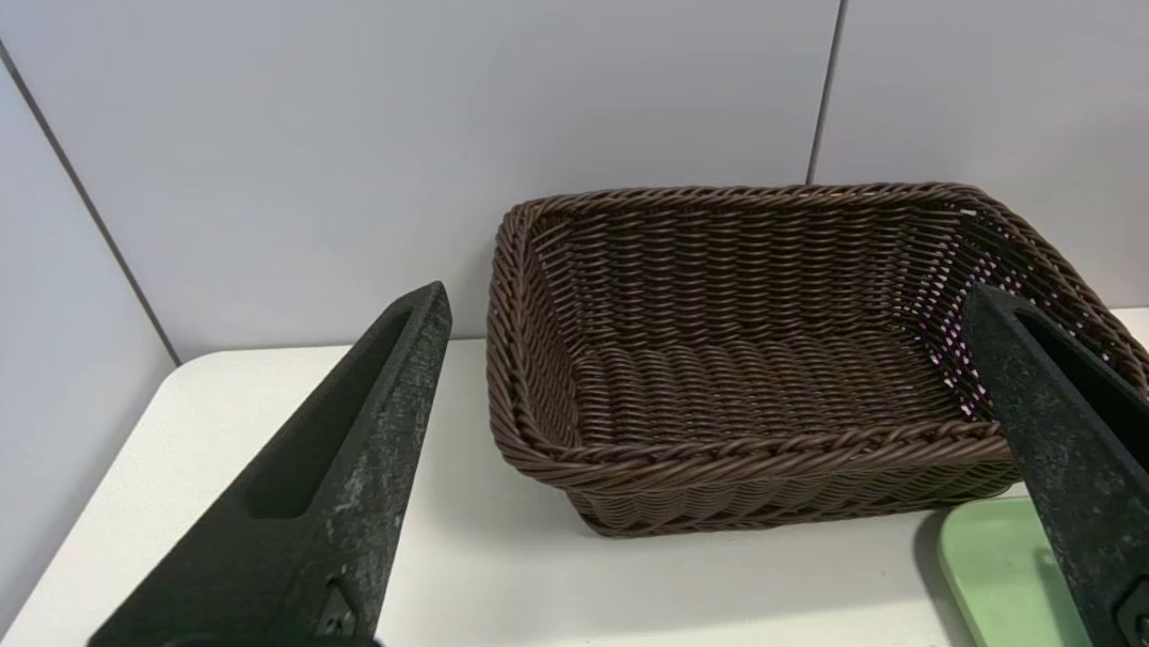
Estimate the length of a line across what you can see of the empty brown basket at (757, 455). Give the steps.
Actual size ≈ 19.0 cm
Edges: (817, 186), (838, 519)
Apparent size = √((838 - 817)² + (519 - 186)²) = 334 px
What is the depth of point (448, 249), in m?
0.42
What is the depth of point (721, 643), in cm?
31.0
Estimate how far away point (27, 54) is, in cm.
33.3
